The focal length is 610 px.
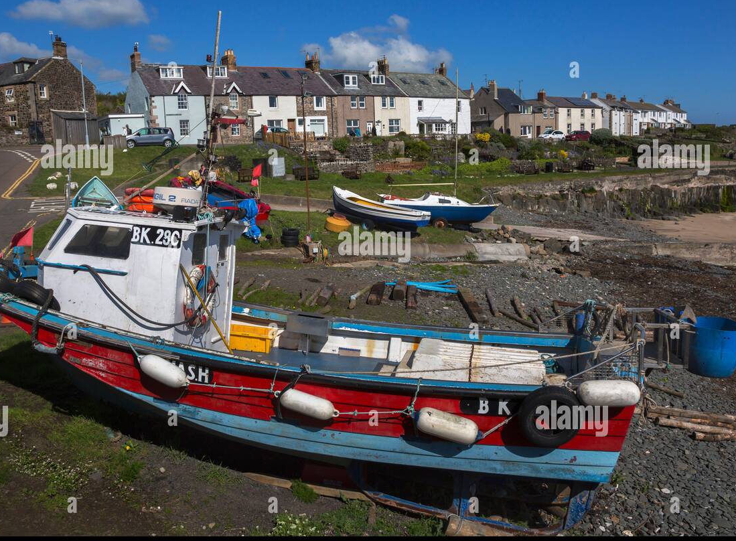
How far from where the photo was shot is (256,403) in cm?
770

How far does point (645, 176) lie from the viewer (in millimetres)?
44259

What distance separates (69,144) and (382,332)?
113ft

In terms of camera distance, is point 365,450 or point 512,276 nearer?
point 365,450

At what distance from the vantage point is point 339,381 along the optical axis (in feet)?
24.2

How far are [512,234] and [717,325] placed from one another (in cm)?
1703

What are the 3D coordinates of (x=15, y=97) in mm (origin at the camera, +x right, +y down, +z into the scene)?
(-26011, -12782, 45483)

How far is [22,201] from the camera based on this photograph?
2340 cm

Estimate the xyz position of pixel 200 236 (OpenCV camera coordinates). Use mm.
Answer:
(-2351, -475, 8608)

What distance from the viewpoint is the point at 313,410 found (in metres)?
7.23

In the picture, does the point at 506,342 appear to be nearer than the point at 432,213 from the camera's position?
Yes

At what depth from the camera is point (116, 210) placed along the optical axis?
8.84 m

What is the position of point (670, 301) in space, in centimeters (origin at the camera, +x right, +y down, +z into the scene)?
(878, 91, 1765)

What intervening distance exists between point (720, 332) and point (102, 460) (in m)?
7.97

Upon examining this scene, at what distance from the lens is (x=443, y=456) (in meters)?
7.31

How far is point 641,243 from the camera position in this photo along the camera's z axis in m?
25.6

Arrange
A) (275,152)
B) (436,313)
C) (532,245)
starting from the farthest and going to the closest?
(275,152)
(532,245)
(436,313)

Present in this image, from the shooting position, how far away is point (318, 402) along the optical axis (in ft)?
23.8

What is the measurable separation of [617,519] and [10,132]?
4621 centimetres

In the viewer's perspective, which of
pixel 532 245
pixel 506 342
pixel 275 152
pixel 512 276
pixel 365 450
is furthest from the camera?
pixel 275 152

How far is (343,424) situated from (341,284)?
30.9ft

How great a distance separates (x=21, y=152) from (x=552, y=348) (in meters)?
35.8

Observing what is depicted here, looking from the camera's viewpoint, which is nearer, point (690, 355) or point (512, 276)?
point (690, 355)
